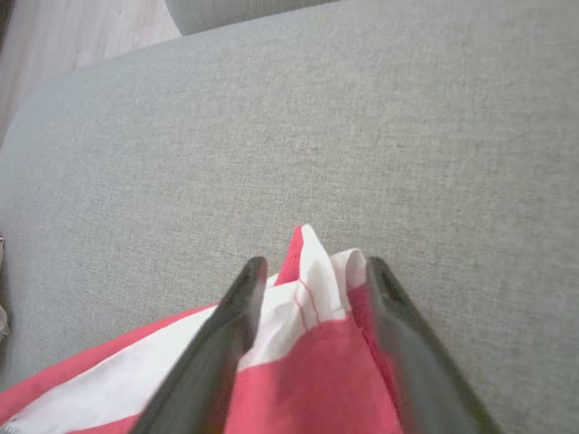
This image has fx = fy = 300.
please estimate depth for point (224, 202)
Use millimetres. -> About 192 millimetres
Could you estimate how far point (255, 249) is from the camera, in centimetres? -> About 17.3 centimetres
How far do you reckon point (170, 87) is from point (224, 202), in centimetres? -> About 11.8 centimetres
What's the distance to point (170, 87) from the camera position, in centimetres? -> About 24.6 centimetres
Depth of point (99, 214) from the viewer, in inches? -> About 10.2 inches
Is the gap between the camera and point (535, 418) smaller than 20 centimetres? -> Yes
